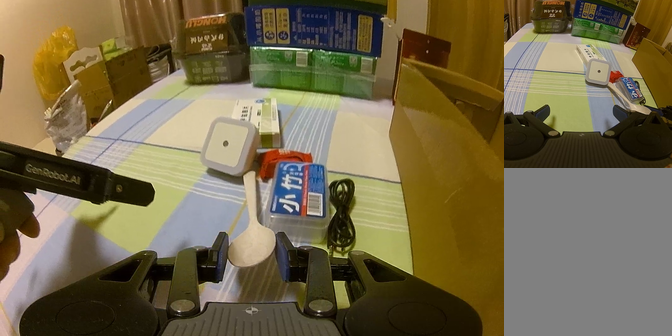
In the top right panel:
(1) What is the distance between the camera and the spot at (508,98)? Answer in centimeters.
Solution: 17.0 cm.
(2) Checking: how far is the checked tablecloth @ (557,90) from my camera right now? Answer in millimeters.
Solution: 226 mm.
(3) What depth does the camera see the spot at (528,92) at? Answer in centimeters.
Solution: 19.9 cm.
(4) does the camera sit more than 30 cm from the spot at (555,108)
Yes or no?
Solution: No.
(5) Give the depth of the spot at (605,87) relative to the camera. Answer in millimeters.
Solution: 273 mm.
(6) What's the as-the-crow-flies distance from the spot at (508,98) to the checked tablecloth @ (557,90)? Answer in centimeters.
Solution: 13.0 cm.
